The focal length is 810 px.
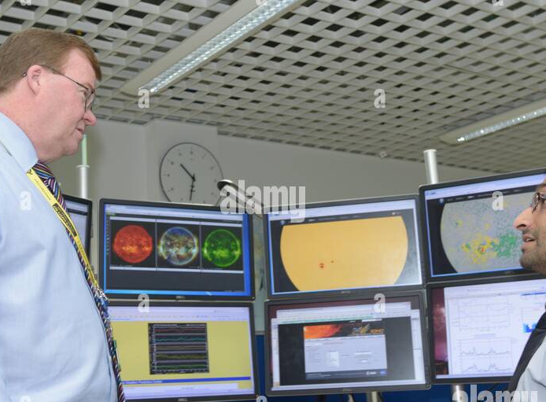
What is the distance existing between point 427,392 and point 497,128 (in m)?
4.86

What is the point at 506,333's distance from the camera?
243 cm

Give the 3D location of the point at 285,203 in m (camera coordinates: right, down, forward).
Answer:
(0.04, 0.01, 2.74)

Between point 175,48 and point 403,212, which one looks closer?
point 403,212

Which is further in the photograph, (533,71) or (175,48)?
(533,71)

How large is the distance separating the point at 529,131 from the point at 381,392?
17.9ft

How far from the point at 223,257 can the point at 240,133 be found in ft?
14.6

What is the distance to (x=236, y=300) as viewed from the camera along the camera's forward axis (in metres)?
2.67

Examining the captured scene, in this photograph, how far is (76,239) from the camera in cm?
152

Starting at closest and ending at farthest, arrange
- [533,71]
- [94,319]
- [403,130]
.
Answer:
[94,319]
[533,71]
[403,130]

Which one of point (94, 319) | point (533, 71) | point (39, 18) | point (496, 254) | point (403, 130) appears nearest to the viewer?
point (94, 319)

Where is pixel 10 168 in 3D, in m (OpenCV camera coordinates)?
(-0.47, -0.06, 1.44)

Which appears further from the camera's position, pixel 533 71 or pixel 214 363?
pixel 533 71

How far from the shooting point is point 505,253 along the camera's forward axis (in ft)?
8.16

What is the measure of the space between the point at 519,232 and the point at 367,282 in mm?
494

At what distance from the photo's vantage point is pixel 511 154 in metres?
8.33

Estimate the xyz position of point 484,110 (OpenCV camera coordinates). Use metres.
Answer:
(1.76, -0.75, 6.87)

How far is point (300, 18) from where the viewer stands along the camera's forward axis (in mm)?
4881

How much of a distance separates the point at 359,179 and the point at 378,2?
10.7 ft

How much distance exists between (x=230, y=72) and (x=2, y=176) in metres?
4.33

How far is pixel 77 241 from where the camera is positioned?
5.01 feet

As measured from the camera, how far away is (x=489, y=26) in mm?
5166

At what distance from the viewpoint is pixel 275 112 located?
21.5ft
